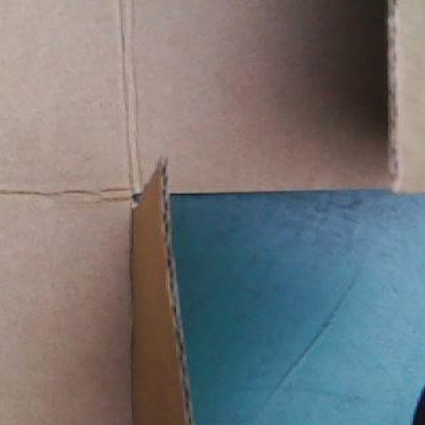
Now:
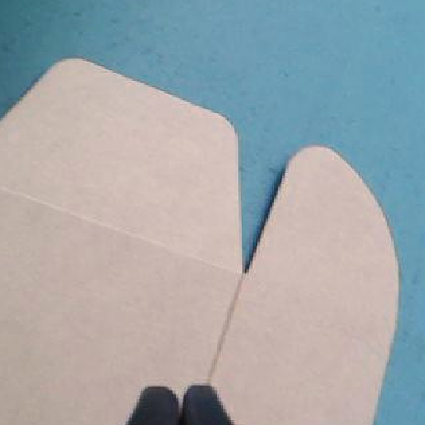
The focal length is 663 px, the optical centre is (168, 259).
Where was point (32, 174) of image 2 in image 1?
[82, 14]
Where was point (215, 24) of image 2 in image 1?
out of view
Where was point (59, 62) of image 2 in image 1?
out of view
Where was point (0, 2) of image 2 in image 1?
out of view
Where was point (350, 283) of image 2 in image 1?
out of view
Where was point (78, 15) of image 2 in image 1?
out of view
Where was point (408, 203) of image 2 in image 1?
out of view
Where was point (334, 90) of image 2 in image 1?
out of view
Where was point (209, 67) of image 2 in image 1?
out of view
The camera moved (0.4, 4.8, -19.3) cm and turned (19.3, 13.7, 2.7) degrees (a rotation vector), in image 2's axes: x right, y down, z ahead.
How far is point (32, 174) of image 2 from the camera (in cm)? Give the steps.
In image 1: (82, 14)
Lens distortion: small
Without the rotation = (82, 14) rotated by (-19.3, -13.7, -2.7) degrees = (-84, 249)
Shift in x = -84 - 32 = -116 px
Pixels from centre = -84 - 168 = -252 px
Depth = (focal length * move right - pixels from centre * move ahead) / shift = (663 * 0.4 - (-252) * (-19.3)) / (-116) = (265.2 - 4863.6) / (-116) = -4598.4 / (-116) = 39.6 cm
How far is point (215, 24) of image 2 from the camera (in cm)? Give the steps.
In image 1: out of view, so can't triangulate
Depth by eye: about 44.3 cm
